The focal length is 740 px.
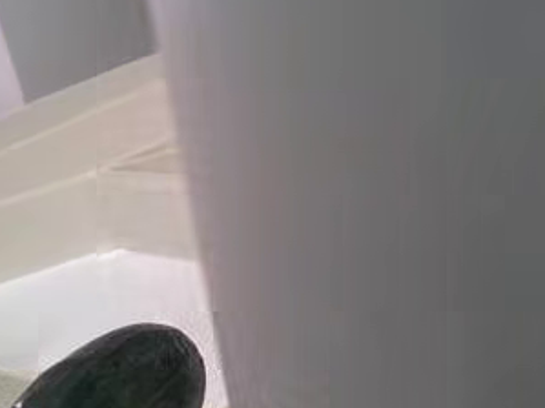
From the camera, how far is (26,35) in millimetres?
894

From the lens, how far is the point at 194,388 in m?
0.089

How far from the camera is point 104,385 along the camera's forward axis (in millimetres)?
75

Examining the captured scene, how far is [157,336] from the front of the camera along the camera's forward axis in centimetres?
8.9

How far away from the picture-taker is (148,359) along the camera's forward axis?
82 mm

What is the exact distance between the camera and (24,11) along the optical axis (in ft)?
2.905
